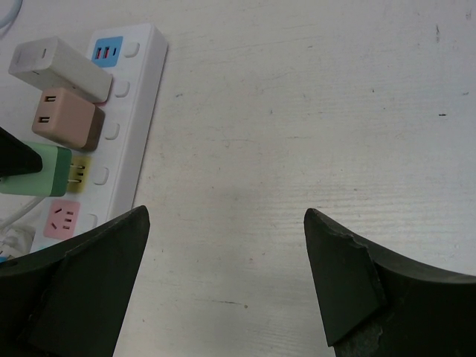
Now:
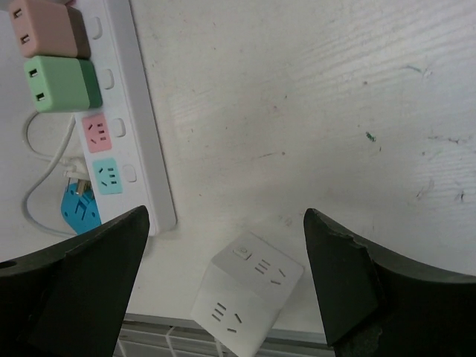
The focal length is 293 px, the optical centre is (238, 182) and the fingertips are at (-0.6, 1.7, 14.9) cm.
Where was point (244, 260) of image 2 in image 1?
out of view
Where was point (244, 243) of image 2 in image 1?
out of view
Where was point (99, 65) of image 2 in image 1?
[99, 160]
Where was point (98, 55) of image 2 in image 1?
[103, 152]
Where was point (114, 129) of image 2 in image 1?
[84, 224]
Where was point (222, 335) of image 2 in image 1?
out of view
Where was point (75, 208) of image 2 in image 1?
out of view
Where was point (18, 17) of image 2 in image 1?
[48, 101]
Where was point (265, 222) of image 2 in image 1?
out of view
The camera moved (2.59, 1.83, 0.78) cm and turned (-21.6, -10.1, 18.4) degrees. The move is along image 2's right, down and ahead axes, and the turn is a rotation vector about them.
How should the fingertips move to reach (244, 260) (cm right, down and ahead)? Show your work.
In image 1: out of view, so can't triangulate
Estimated depth ≈ 21.6 cm
Right of the camera = (x − centre x) × depth ÷ focal length = (244 − 238) × 21.6 ÷ 293 = 0.4 cm
Down from the camera = (y − centre y) × depth ÷ focal length = (260 − 182) × 21.6 ÷ 293 = 5.8 cm
Offset = (right, down, depth) − fingertips = (0.4, 5.8, 21.6) − (-0.6, 1.7, 14.9) = (1.0, 4.1, 6.7) cm
Would closing now pinch that exact spot? no
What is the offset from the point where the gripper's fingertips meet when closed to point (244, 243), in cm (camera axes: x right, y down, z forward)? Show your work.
In image 1: out of view, so can't triangulate
Estimated depth ≈ 23.4 cm
Right of the camera = (x − centre x) × depth ÷ focal length = (244 − 238) × 23.4 ÷ 293 = 0.5 cm
Down from the camera = (y − centre y) × depth ÷ focal length = (243 − 182) × 23.4 ÷ 293 = 4.9 cm
Offset = (right, down, depth) − fingertips = (0.5, 4.9, 23.4) − (-0.6, 1.7, 14.9) = (1.1, 3.2, 8.5) cm
Would closing now pinch that exact spot? no
